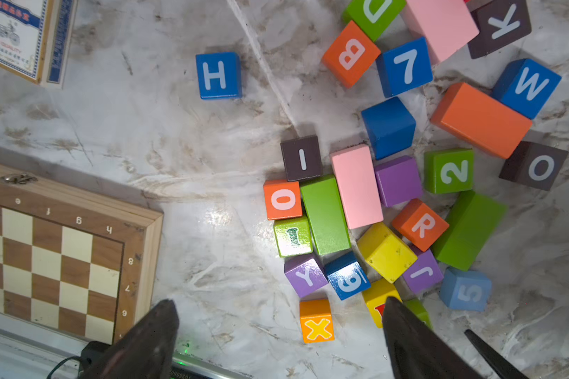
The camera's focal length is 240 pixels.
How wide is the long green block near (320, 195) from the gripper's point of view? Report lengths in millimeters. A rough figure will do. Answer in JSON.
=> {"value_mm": 28}
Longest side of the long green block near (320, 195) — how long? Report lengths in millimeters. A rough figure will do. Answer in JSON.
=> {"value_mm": 60}
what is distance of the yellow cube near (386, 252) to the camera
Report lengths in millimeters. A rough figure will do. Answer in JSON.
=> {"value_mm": 182}
